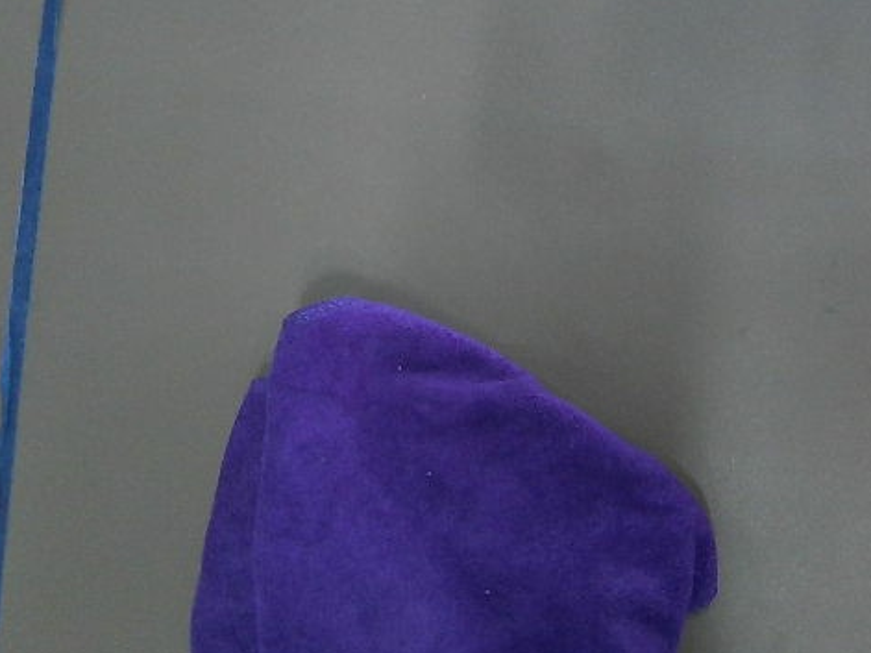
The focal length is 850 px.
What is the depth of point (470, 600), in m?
0.33
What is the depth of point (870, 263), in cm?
32.1
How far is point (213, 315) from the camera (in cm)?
36.3
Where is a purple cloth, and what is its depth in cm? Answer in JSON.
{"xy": [420, 507], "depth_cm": 33.6}
